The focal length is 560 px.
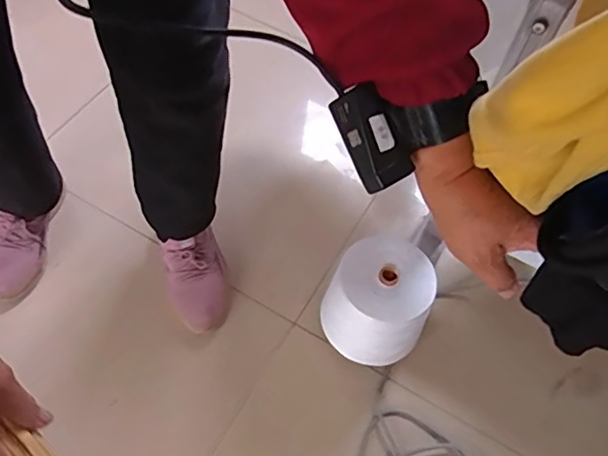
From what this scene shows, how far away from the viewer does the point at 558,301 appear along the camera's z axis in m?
0.488

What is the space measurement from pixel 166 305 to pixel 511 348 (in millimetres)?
573

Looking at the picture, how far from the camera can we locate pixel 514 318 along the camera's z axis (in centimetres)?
94.5

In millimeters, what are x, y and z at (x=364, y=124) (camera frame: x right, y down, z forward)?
(40, -69, 371)

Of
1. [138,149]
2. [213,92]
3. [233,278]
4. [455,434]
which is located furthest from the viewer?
[233,278]

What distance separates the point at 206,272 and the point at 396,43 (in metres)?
0.604

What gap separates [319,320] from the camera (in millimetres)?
897

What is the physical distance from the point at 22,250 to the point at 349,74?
708mm

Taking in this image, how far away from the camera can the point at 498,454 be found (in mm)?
827

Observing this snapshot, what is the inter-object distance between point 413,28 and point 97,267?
75.1 centimetres

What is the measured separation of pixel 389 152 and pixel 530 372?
67.4 centimetres

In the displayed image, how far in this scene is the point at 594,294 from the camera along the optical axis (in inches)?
17.96

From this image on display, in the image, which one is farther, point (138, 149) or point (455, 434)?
point (455, 434)

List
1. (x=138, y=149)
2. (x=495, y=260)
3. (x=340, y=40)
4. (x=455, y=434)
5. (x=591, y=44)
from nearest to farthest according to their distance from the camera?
1. (x=591, y=44)
2. (x=340, y=40)
3. (x=495, y=260)
4. (x=138, y=149)
5. (x=455, y=434)

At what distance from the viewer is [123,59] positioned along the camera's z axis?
596 millimetres

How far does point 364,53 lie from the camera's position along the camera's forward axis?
35.7 cm

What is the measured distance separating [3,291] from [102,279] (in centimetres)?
14.8

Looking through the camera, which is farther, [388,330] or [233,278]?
[233,278]

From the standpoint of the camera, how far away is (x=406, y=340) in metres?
0.802

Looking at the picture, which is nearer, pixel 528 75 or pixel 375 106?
pixel 528 75

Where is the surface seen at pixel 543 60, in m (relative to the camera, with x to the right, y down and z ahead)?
(0.090, -0.063, 0.213)

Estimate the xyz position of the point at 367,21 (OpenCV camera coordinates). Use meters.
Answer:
(0.039, -0.127, 0.343)

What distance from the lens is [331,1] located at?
1.142 feet
